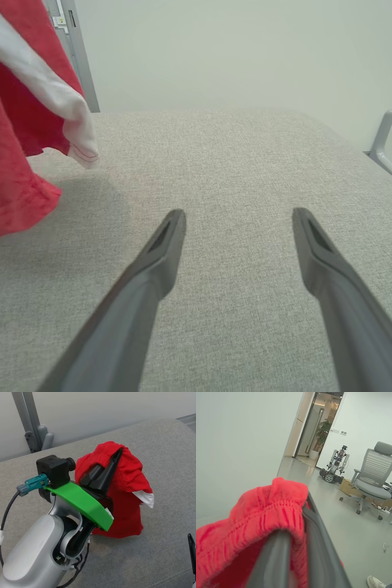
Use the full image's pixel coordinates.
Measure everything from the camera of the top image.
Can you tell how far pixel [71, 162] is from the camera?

12.6in

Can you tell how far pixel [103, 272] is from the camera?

8.3in

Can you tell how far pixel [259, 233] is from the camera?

9.4in

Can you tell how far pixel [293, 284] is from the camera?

7.8in

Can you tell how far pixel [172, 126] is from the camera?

16.2in

